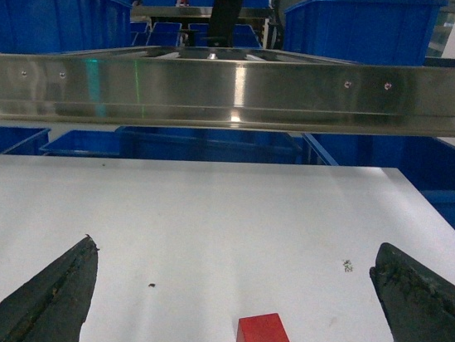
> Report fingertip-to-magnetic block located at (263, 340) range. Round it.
Something like 8 inches.
